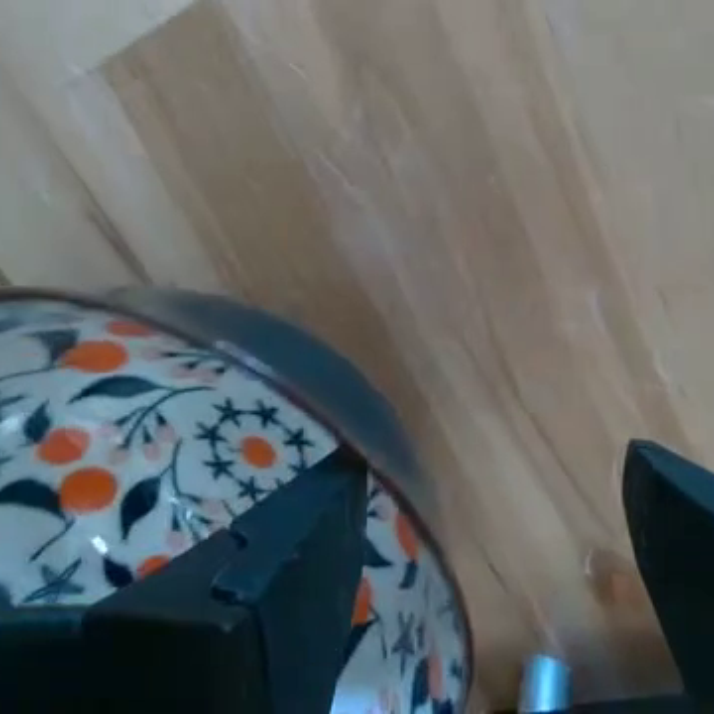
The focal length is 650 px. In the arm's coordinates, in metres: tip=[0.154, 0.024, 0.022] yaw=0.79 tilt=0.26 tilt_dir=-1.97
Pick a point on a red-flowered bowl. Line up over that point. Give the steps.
Red-flowered bowl: at (4, 435)
Going straight down, the gripper lands at: (532, 370)
Offset right in the picture: about -0.101 m
Offset up in the picture: about -0.007 m
Picture right, in the arm's axes = (cos(yaw), sin(yaw)) = (cos(0.79), sin(0.79)) = (0.704, 0.710)
Picture up, in the arm's axes = (-sin(yaw), cos(yaw)) = (-0.710, 0.704)
Move = offset right * picture right + offset up * picture up = -0.101 * (0.704, 0.710) + (-0.007) * (-0.710, 0.704) = (-0.066, -0.077) m
Target = tip + move = (0.154, 0.024) + (-0.066, -0.077) = (0.088, -0.053) m
Distance to move = sqrt((-0.066)^2 + (-0.077)^2) = 0.101 m
Lined up already (within 0.02 m)? 0.101 >= 0.02, so no
